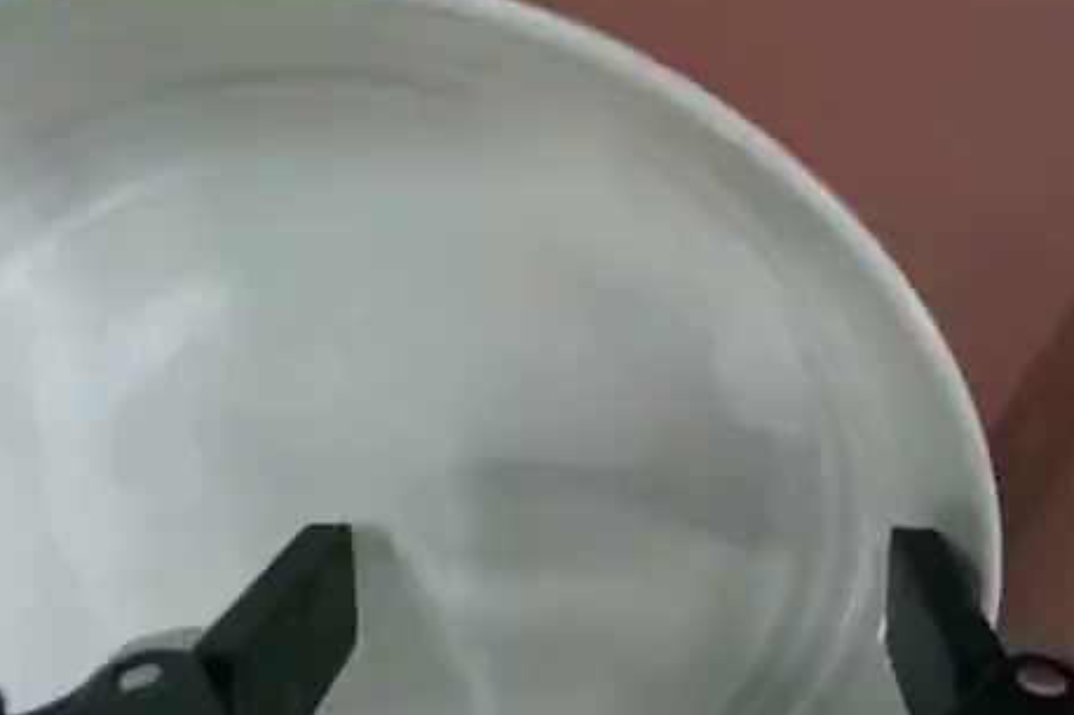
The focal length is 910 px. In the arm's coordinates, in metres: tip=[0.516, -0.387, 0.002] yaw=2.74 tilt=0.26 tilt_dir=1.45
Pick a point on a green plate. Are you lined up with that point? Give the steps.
Green plate: at (390, 327)
Going straight down, the gripper lands at: (626, 539)
Offset right in the image ≈ -0.034 m
Offset up in the image ≈ 0.042 m
Image right, in the arm's axes = (cos(yaw), sin(yaw)) = (cos(2.74), sin(2.74)) = (-0.920, 0.391)
Image up, in the arm's axes = (-sin(yaw), cos(yaw)) = (-0.391, -0.920)
Move = offset right × image right + offset up × image up = -0.034 × (-0.920, 0.391) + 0.042 × (-0.391, -0.920) = (0.015, -0.052) m
New position = tip + move = (0.516, -0.387) + (0.015, -0.052) = (0.531, -0.439) m
Distance to move = √(0.015² + (-0.052)²) = 0.054 m
Lined up (within 0.02 m)? 0.054 ≥ 0.02, so no
